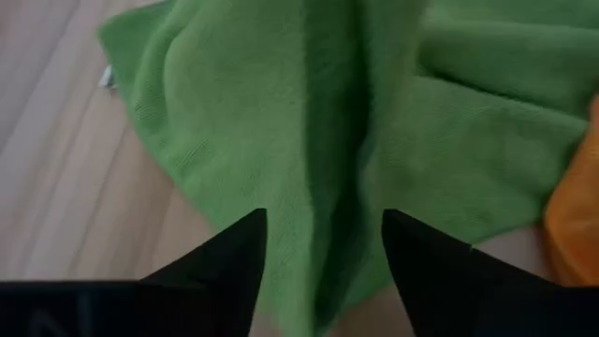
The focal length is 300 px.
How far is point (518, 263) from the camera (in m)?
0.164
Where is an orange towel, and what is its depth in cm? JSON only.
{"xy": [573, 209], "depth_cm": 15.6}
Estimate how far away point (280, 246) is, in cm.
16.4
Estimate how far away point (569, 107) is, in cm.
17.2
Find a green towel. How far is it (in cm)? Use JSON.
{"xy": [325, 110], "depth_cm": 15.9}
